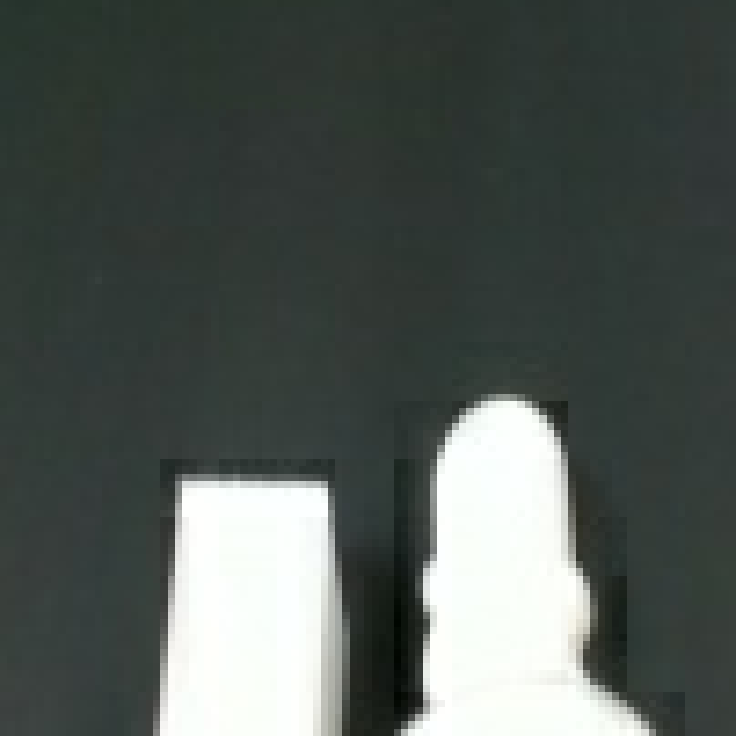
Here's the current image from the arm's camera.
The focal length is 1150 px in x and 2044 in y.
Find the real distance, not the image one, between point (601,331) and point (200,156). About 75 mm.
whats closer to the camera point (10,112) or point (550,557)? Point (550,557).
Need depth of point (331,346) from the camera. About 200 mm.
